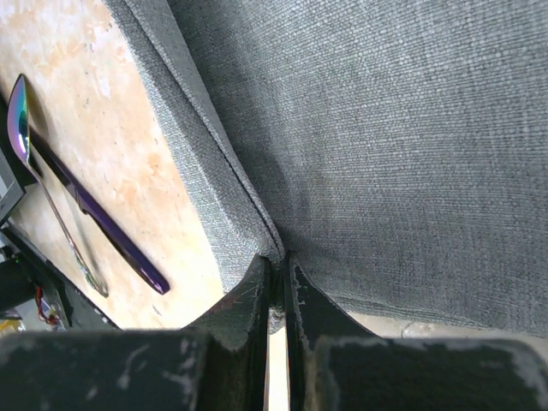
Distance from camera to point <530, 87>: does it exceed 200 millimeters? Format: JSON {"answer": false}
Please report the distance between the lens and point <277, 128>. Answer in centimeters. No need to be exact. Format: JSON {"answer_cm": 14}
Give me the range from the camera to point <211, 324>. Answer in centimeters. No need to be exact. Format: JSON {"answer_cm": 8}
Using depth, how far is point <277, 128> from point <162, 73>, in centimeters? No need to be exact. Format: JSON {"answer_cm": 5}
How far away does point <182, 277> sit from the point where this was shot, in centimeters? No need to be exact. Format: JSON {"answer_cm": 24}
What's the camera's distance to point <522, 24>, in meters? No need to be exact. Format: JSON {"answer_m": 0.08}
